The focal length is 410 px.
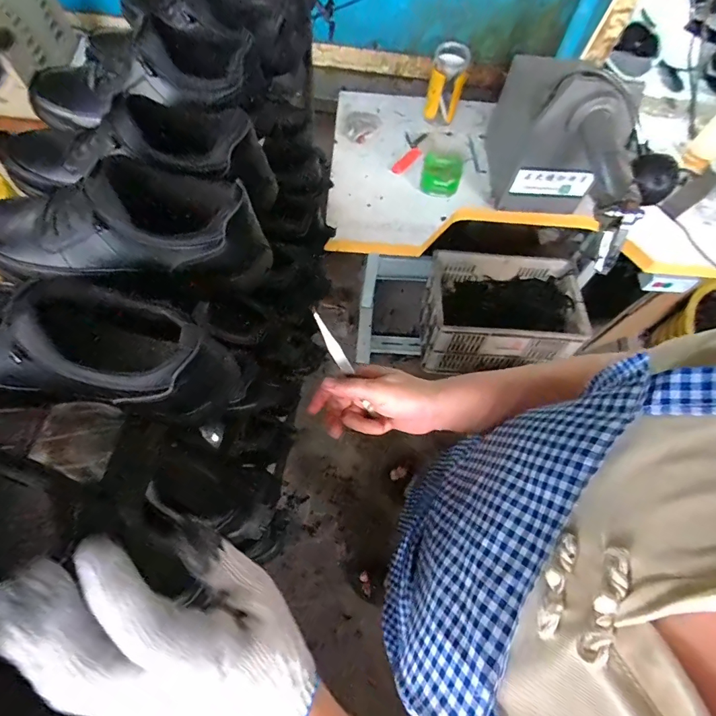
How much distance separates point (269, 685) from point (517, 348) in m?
1.491

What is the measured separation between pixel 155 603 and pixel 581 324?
5.364 feet

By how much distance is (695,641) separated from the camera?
0.158m

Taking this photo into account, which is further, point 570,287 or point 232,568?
point 570,287

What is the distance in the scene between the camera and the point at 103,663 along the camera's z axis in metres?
0.180

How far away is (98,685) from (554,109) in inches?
39.93

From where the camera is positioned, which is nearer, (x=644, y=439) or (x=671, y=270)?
(x=644, y=439)

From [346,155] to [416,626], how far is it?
110.9 cm

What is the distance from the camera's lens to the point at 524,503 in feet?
0.873

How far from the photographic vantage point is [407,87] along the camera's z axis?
4.696 feet

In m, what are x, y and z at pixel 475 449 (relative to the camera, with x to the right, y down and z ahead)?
(0.107, 0.084, 0.372)

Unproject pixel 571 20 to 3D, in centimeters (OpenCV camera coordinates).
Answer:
(70.5, -111.3, 134.2)

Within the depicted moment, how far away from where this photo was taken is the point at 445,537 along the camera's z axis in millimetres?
313

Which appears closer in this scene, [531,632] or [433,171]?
[531,632]

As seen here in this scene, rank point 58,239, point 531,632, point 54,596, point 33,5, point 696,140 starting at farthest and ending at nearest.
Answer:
point 696,140 → point 33,5 → point 58,239 → point 531,632 → point 54,596

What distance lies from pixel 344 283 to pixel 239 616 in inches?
62.52

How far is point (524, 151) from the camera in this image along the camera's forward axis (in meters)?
0.910

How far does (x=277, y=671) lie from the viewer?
0.230 m

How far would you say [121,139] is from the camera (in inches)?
14.81

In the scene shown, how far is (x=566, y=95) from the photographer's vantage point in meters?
0.763

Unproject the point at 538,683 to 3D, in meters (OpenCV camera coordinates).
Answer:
(0.087, 0.158, 0.197)

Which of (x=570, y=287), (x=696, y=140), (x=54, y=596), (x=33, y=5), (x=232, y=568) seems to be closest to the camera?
(x=54, y=596)

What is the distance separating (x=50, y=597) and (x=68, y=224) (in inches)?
12.21
